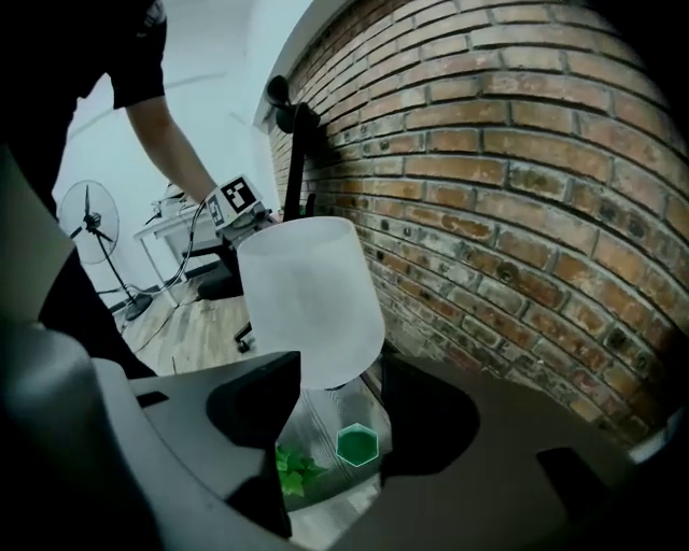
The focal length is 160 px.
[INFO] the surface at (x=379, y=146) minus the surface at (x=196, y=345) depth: -40.7 cm
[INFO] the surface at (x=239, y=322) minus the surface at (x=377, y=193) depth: 51.8 cm
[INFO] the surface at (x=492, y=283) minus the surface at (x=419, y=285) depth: -19.0 cm
